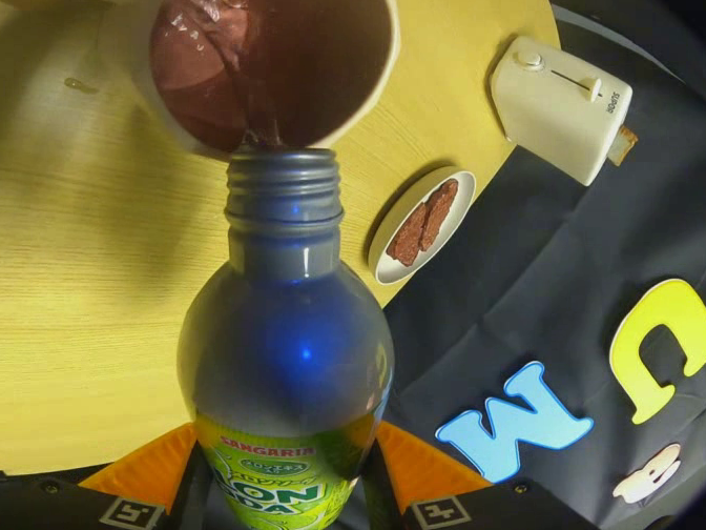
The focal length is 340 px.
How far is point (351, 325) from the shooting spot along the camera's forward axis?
0.082 metres

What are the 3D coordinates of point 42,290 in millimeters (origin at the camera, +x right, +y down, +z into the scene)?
(-209, 17, 164)

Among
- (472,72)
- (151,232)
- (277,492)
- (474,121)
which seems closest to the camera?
(277,492)

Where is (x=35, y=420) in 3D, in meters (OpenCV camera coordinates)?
(-0.335, 0.192, 0.212)

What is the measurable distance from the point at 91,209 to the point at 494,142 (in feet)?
1.741

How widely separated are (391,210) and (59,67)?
0.351 m

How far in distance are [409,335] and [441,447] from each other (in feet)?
1.083

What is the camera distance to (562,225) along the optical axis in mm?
629

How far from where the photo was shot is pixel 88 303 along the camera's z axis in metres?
0.201

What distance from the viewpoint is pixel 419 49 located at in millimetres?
252

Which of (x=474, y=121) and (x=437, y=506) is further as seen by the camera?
(x=474, y=121)

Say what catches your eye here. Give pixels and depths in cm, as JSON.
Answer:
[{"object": "bottle", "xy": [287, 335], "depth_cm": 7.4}]

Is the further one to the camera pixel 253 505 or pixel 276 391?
pixel 253 505

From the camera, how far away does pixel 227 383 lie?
7.2cm

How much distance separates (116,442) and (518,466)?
0.836 m

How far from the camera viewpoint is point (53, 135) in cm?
11.7

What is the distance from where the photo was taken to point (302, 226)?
0.244 ft

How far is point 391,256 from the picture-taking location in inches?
18.33
